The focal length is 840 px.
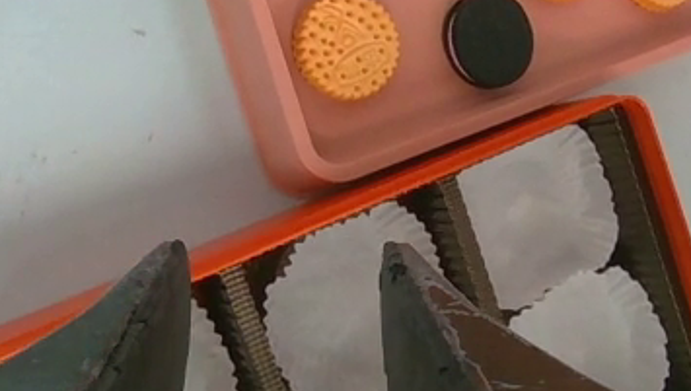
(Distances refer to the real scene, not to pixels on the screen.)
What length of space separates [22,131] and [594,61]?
28.2 centimetres

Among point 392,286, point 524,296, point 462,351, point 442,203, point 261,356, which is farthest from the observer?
point 524,296

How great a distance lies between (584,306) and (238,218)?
0.185 m

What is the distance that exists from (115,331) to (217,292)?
23.5 centimetres

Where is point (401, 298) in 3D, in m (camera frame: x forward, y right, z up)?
(0.121, 0.008, -0.015)

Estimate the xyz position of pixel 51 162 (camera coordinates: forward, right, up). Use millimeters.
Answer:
(339, -122, 14)

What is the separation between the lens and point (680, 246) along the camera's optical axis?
413 millimetres

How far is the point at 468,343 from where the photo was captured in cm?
9.9

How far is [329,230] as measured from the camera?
1.203 feet

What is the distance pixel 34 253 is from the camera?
33.6cm

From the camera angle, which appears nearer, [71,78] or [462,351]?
[462,351]

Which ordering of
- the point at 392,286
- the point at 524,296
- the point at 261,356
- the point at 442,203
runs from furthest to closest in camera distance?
the point at 524,296 > the point at 442,203 > the point at 261,356 > the point at 392,286

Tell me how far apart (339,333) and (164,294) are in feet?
0.863

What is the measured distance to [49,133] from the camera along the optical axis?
339 mm

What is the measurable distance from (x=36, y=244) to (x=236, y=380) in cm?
9.9

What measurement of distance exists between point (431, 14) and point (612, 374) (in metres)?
0.210

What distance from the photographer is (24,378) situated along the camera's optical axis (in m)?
0.086

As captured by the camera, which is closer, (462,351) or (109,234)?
(462,351)

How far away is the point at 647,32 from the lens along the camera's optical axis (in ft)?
1.485

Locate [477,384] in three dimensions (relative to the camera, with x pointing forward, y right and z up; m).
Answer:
(0.086, 0.013, -0.019)

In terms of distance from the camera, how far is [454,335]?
10.0cm

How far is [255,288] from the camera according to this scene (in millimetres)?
346
